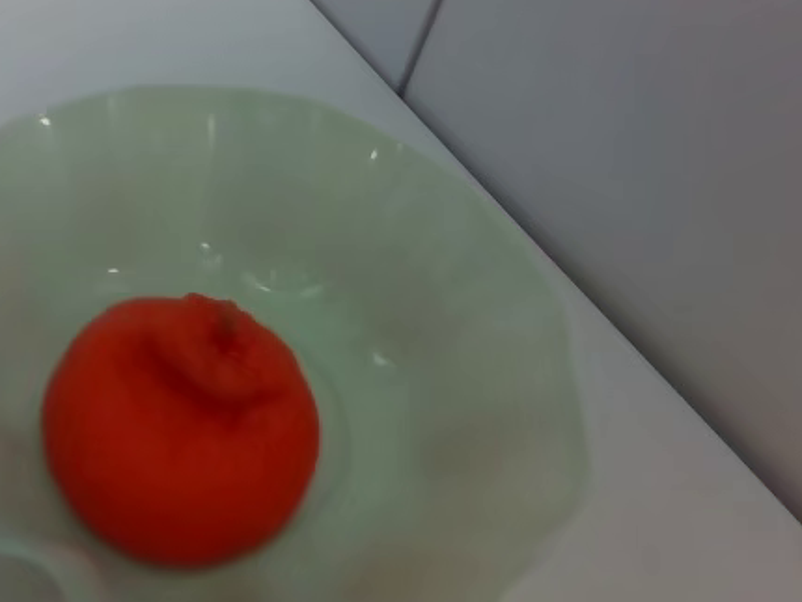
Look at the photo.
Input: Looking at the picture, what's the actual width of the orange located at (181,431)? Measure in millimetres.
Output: 85mm
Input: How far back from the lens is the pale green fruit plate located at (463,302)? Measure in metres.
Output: 0.410m
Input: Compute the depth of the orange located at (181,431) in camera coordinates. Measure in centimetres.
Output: 32.6cm
